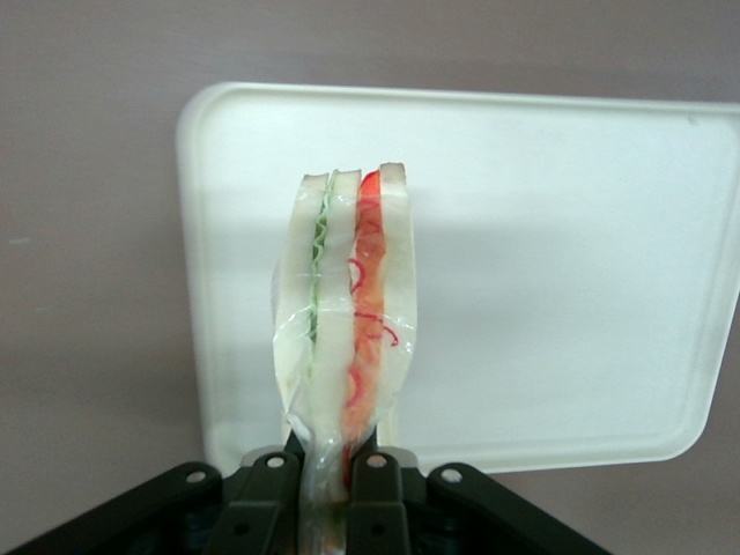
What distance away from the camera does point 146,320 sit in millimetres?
289

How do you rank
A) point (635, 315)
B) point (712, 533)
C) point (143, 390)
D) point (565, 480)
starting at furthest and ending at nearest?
point (712, 533)
point (565, 480)
point (635, 315)
point (143, 390)

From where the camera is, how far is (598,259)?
0.315m

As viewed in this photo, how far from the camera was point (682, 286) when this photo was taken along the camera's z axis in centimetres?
32.9

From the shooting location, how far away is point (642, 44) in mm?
281

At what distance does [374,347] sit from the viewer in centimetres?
13.3

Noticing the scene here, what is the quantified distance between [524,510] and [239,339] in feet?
0.771

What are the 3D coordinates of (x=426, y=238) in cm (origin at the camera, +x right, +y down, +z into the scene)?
(3.5, -2.9, 29.5)

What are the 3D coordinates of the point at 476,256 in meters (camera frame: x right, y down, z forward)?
(0.070, -0.019, 0.303)

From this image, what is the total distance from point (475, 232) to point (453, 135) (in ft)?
0.210

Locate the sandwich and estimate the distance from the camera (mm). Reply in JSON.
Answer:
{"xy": [343, 348], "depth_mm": 133}

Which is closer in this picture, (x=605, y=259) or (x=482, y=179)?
(x=482, y=179)

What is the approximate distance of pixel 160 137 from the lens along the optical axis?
0.261 meters

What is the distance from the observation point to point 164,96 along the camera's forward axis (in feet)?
0.840

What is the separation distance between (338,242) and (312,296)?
0.022 m

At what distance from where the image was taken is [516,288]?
31.3cm

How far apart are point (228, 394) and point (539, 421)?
233 millimetres

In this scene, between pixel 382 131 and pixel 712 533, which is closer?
pixel 382 131
